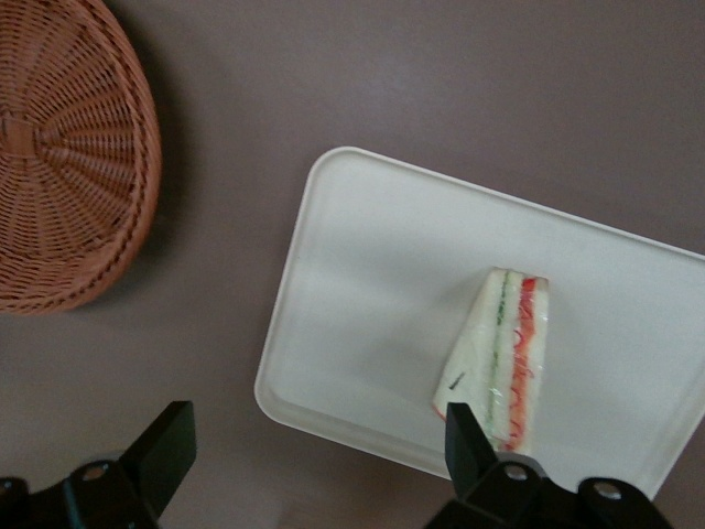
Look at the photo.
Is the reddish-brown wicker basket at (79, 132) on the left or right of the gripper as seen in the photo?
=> left
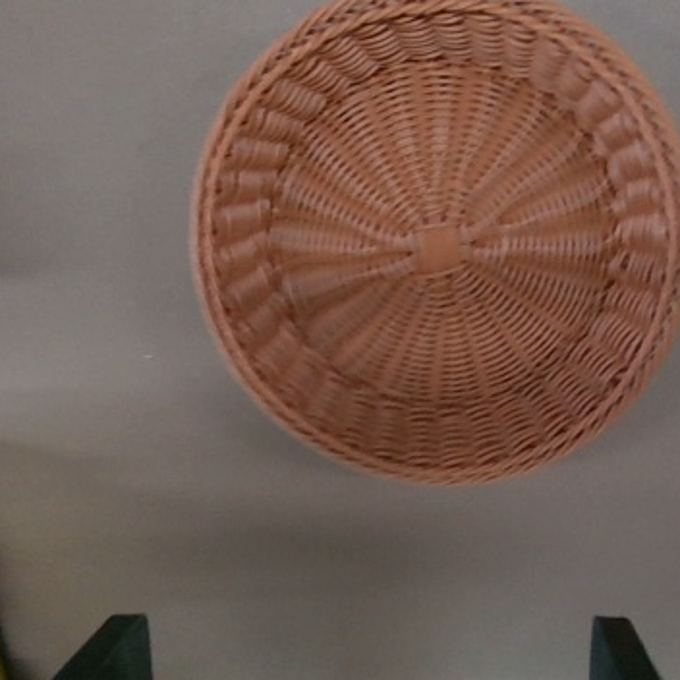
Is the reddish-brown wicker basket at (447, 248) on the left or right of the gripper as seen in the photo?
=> right
